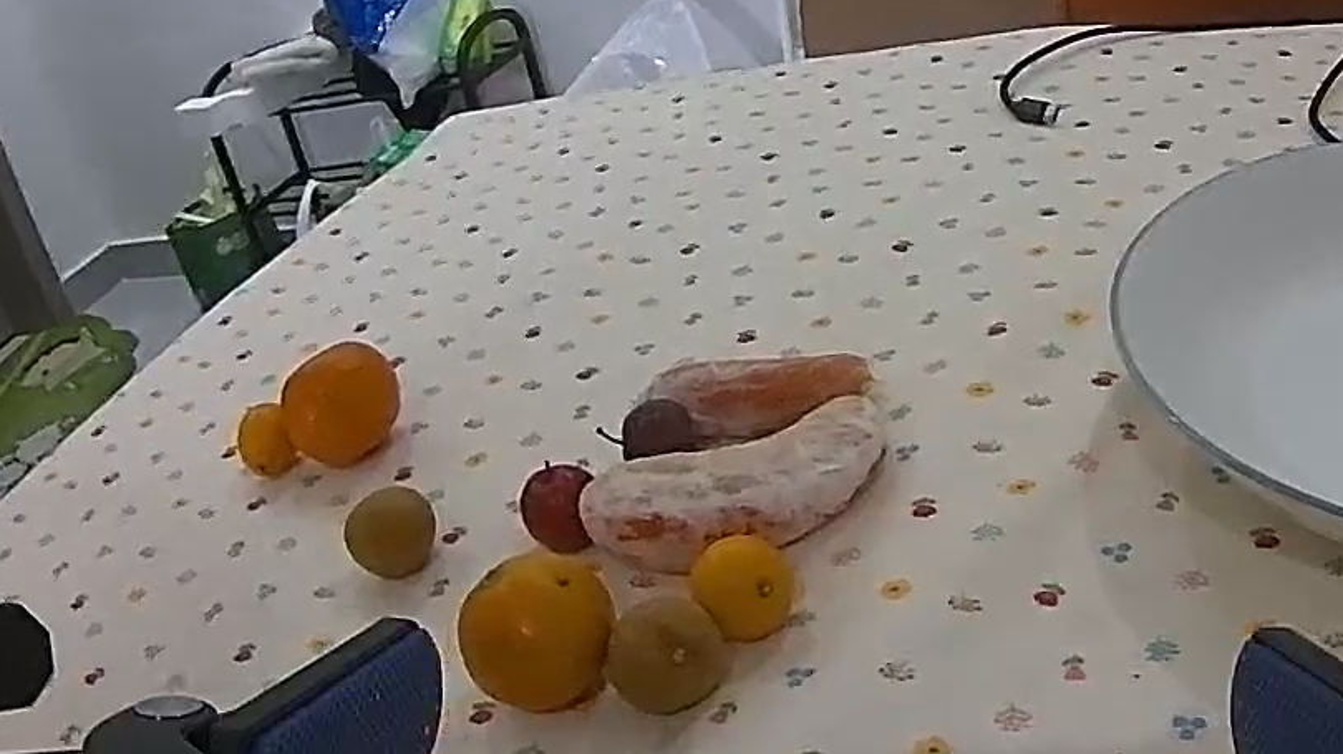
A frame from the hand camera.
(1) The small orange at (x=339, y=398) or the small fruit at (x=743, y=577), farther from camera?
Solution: small orange
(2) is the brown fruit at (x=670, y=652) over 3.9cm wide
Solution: No
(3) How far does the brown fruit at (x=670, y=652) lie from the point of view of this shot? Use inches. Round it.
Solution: 11
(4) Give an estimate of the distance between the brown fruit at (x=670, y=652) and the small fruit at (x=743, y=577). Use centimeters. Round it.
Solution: 3
